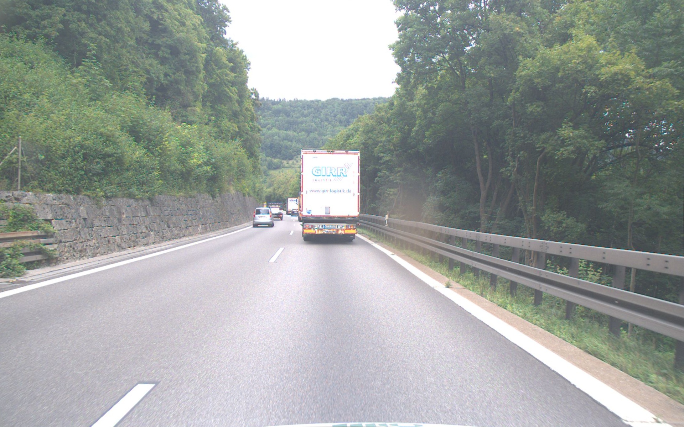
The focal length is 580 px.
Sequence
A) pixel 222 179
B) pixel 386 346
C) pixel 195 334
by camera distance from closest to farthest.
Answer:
1. pixel 386 346
2. pixel 195 334
3. pixel 222 179

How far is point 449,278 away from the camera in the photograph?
547 inches

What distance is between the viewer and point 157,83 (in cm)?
5047

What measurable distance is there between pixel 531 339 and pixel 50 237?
11.8 m

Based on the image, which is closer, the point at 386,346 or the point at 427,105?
the point at 386,346

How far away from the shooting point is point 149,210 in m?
22.9

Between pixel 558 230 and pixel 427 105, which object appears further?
pixel 427 105

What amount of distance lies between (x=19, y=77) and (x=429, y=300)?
14.6 m

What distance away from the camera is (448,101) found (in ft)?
104

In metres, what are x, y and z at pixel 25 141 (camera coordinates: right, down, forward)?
(-7.94, -1.62, 14.15)

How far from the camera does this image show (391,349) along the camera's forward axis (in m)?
6.38

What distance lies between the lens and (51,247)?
13.8 m

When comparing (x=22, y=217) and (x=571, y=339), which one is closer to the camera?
(x=571, y=339)

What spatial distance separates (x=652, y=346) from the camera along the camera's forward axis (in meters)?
7.52

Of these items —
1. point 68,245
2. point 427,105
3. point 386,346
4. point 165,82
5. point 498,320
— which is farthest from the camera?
point 165,82

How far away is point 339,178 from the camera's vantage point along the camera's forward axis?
24.3 metres

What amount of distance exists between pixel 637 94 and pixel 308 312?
431 inches

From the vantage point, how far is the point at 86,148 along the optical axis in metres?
17.1

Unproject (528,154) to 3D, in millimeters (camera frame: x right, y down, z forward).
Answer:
(7603, -2199, 24131)

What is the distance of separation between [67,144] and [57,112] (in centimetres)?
185

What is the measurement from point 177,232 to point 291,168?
655 centimetres

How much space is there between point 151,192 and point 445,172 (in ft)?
73.0

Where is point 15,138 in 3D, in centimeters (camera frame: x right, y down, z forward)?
(-834, -171, 1445)
